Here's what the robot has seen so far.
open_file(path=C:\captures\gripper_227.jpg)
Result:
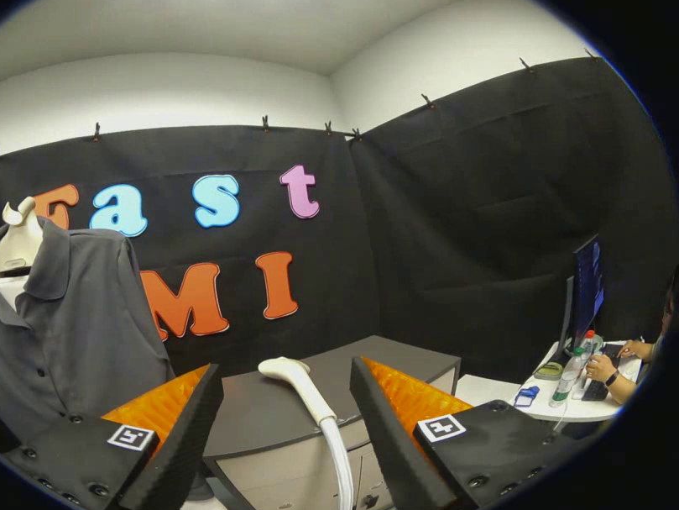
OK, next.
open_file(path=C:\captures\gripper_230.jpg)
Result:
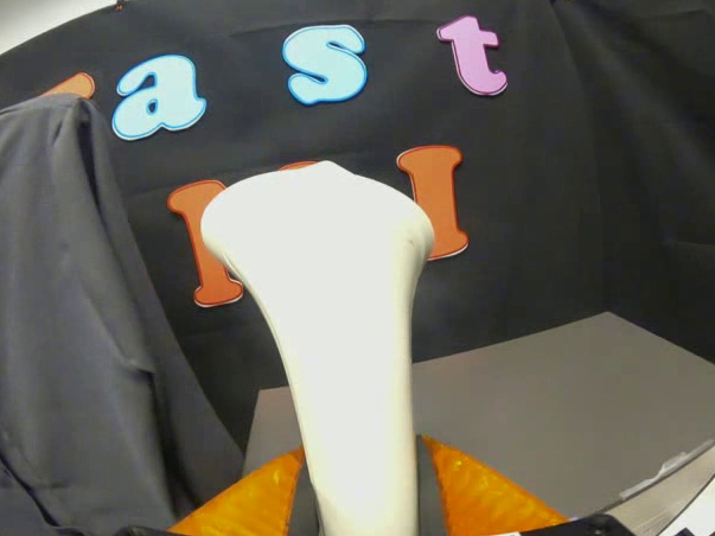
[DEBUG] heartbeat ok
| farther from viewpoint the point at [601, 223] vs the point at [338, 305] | The point at [601, 223] |
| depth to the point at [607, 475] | 9.4 in |
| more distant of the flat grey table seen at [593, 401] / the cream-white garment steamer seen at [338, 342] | The flat grey table |
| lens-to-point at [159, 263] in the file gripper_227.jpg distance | 33.0 in |
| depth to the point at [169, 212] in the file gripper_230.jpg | 30.6 in |
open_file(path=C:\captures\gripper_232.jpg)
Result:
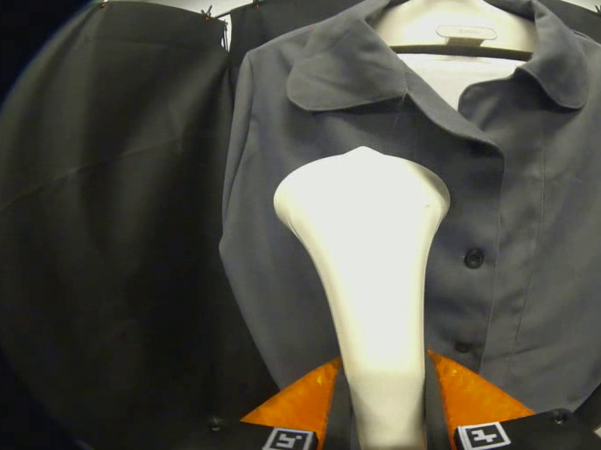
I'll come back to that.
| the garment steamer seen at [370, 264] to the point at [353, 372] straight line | 2.2 in |
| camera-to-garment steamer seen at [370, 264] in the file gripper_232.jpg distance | 4.6 in |
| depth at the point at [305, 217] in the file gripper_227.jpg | 51.7 in |
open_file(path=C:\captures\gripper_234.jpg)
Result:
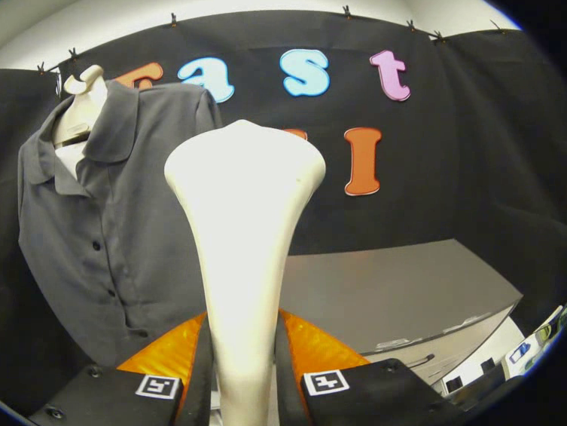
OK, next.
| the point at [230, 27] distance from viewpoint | 27.7 in |
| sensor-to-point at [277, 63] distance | 31.2 in |
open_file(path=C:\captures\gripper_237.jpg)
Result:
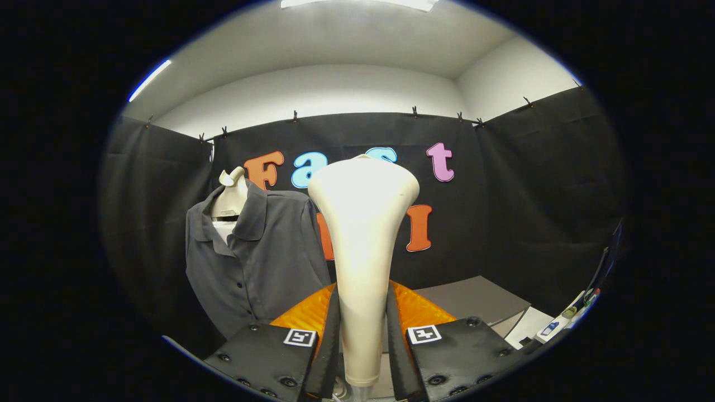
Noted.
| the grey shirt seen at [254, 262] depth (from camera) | 13.3 in |
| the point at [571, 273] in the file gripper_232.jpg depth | 6.0 in |
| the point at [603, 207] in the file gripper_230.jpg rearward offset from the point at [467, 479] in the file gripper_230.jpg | 36.9 in |
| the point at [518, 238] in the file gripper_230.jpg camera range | 40.9 in |
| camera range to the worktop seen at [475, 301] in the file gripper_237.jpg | 17.2 in |
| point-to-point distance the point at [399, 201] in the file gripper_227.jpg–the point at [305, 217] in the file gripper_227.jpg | 20.5 in |
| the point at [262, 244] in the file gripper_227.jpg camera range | 45.2 in |
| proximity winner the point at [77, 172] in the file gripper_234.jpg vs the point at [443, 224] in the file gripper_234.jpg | The point at [77, 172] in the file gripper_234.jpg |
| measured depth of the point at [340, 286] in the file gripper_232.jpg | 4.7 in |
